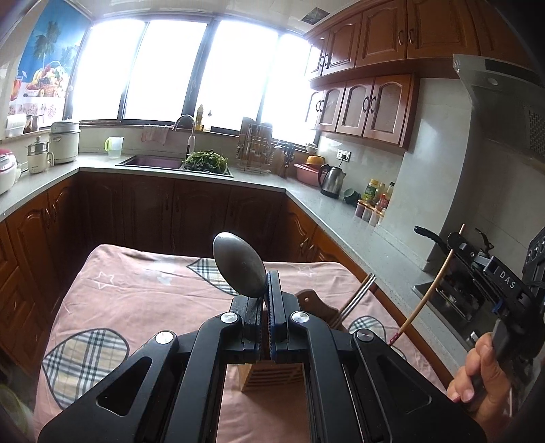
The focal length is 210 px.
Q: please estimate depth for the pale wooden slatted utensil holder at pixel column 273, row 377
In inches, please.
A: 10
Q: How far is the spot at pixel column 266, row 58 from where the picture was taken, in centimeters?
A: 157
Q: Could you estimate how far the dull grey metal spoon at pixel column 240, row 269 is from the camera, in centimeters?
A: 9
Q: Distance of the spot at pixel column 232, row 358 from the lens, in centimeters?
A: 7
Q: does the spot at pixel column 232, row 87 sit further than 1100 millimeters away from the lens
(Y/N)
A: Y
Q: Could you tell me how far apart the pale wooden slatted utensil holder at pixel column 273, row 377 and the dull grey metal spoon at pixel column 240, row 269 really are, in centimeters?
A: 25
